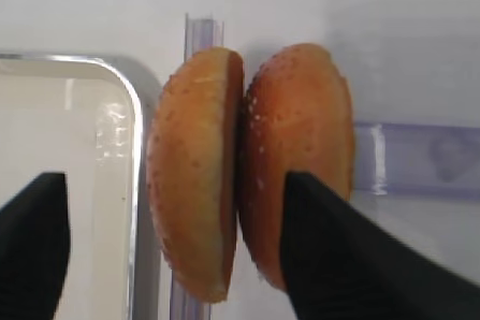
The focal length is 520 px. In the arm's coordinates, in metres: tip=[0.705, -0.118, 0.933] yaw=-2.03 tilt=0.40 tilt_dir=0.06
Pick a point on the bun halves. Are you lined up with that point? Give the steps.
Bun halves: pixel (253, 170)
Spot straight below the gripper: (197, 179)
Error right in the image ≈ 0.015 m
Error up in the image ≈ -0.001 m
Image right, in the arm's axes = (cos(yaw), sin(yaw)) = (cos(-2.03), sin(-2.03)) = (-0.443, -0.896)
Image up, in the arm's axes = (-sin(yaw), cos(yaw)) = (0.896, -0.443)
Move = error right × image right + error up × image up = 0.015 × (-0.443, -0.896) + (-0.001) × (0.896, -0.443) = (-0.008, -0.013) m
Goal = tip + move = (0.705, -0.118) + (-0.008, -0.013) = (0.697, -0.131) m
Length of the move = √((-0.008)² + (-0.013)²) = 0.015 m
Lined up (within 0.02 m)? 0.015 < 0.02, so yes
